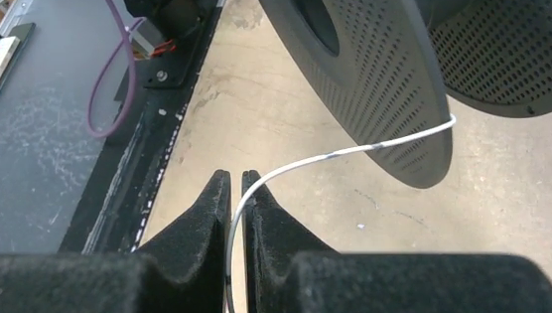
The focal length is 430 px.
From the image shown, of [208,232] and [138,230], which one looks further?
[138,230]

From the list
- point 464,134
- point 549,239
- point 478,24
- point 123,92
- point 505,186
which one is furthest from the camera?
point 123,92

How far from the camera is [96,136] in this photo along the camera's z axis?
551 mm

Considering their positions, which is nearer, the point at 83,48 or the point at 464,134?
the point at 464,134

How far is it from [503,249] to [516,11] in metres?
0.198

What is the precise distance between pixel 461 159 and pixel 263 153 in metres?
0.182

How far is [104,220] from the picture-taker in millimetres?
488

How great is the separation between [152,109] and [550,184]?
41.8 cm

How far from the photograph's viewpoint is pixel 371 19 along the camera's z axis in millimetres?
153

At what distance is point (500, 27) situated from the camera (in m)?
0.195

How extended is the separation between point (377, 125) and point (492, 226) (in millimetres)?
177

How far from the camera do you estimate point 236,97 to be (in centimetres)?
49.1

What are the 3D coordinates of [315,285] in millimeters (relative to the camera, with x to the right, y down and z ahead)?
(3, 11, 39)

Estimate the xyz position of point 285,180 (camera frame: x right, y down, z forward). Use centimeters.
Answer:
(0.8, 2.2, 41.9)

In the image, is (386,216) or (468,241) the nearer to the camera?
(468,241)

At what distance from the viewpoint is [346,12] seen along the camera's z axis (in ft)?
0.545

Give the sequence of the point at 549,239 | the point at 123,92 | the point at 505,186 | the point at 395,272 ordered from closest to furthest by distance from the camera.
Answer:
the point at 395,272 < the point at 549,239 < the point at 505,186 < the point at 123,92

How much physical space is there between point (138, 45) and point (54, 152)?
0.628 feet

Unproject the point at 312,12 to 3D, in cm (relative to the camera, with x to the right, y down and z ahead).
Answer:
(1.8, -7.2, 21.6)

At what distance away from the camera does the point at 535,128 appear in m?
0.346

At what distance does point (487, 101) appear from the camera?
0.776 ft

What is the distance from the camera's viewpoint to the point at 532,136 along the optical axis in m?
0.345
